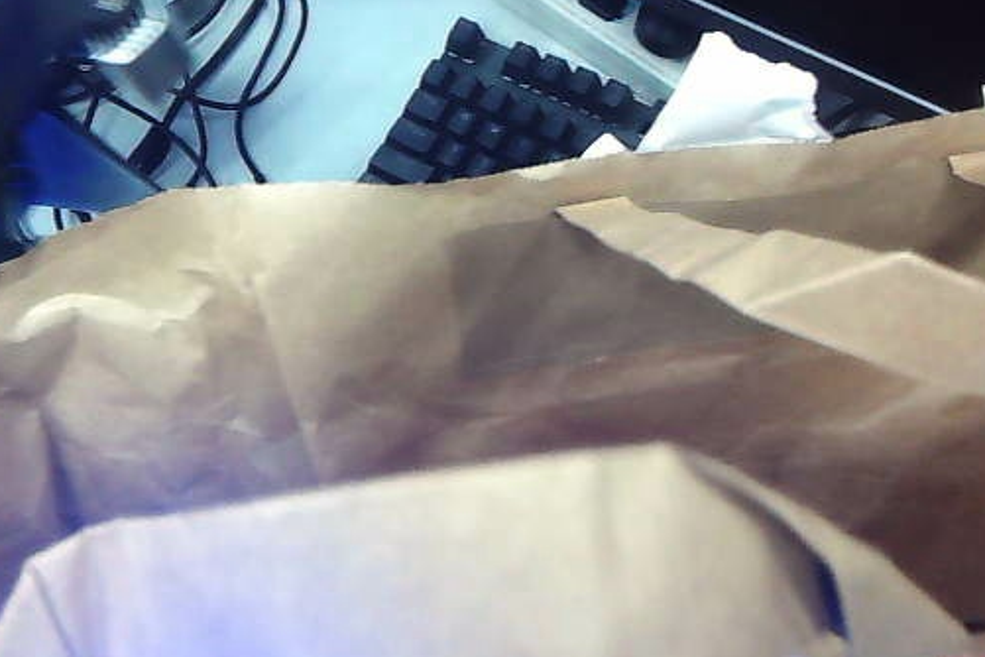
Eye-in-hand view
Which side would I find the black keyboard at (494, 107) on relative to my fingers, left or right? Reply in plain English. For the black keyboard at (494, 107), it's right.
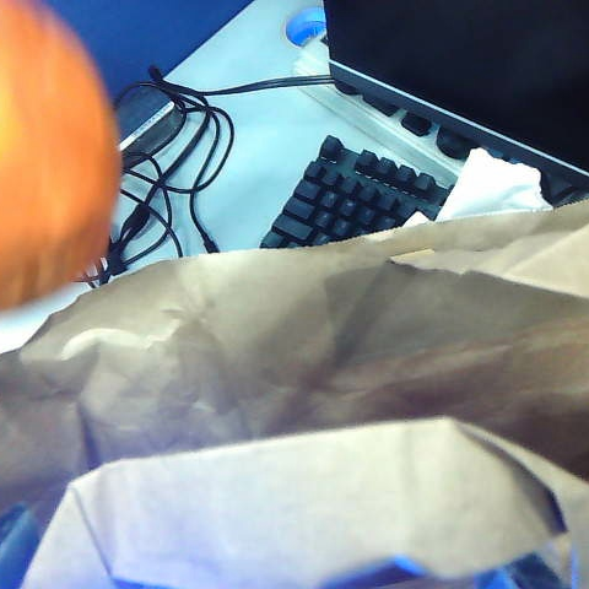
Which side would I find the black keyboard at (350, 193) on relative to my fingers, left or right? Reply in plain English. For the black keyboard at (350, 193), it's right.
